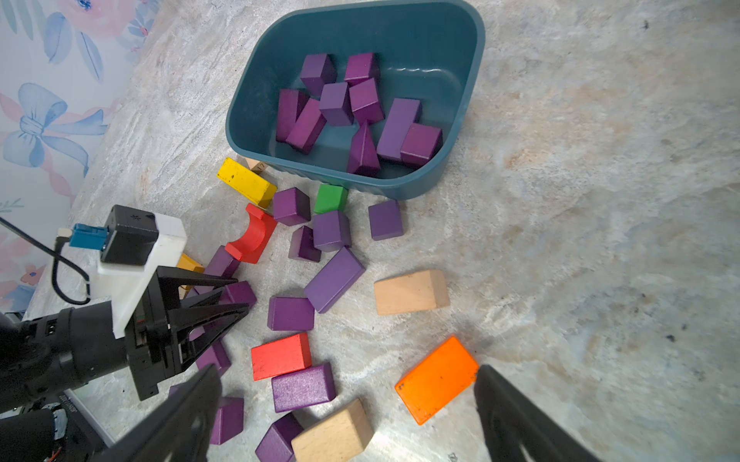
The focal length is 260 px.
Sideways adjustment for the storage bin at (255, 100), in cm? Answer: 11.5 centimetres to the left.
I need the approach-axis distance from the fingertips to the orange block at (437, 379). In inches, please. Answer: 2.7 inches.
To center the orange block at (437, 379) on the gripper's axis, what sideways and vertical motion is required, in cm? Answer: 6.3 centimetres to the right, then 9.5 centimetres down.
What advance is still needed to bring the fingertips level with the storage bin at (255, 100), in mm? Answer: 268 millimetres.
